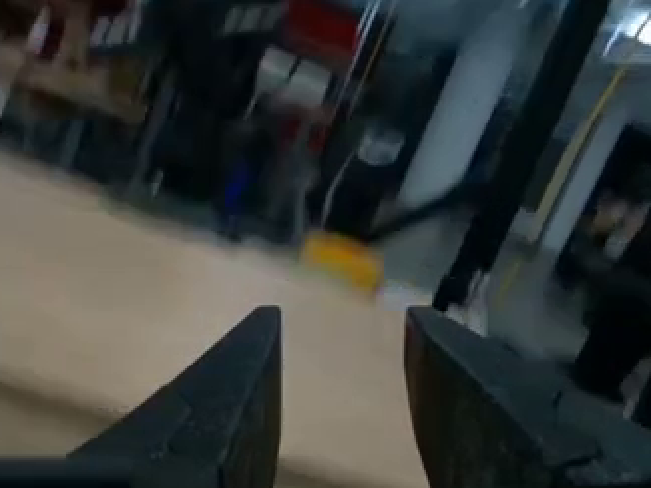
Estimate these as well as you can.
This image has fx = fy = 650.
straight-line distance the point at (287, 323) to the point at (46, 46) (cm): 280.2
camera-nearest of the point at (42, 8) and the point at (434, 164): point at (42, 8)
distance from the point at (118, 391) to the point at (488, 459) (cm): 15.6
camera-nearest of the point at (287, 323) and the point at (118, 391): point at (118, 391)
